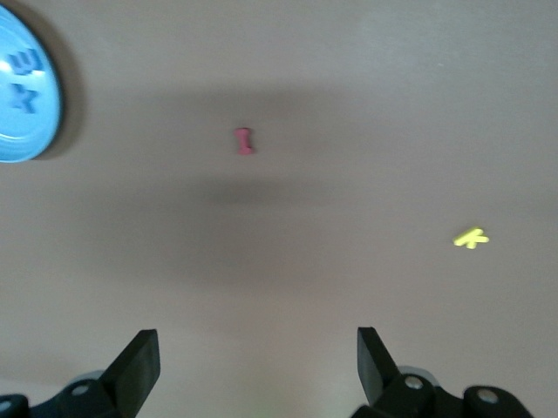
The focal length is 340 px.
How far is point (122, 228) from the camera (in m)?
0.493
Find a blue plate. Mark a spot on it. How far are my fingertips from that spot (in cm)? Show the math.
Where the fingertips would meet: pixel (258, 333), depth ≈ 16.4 cm
Blue plate: pixel (49, 104), depth ≈ 42.6 cm
Ahead = object depth − fingertip depth = 42.6 − 16.4 = 26.2 cm
Right of the fingertips ≈ -28.4 cm
Down from the fingertips ≈ -19.4 cm
Distance = √(ahead² + right² + down²) = √(26.2² + (-28.4)² + (-19.4)²) = 43.2 cm
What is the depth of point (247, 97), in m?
0.397
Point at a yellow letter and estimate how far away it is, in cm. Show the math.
Position in the image: (471, 238)
Edges: (458, 246), (482, 233)
Size in pixels = √((482 − 458)² + (246 − 233)²) = 27 px
Physical size ≈ 3.2 cm
Depth = focal length × physical size / size in pixels = 340 × 3.2 / 27 = 40.3 cm
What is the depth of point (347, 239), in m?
0.445
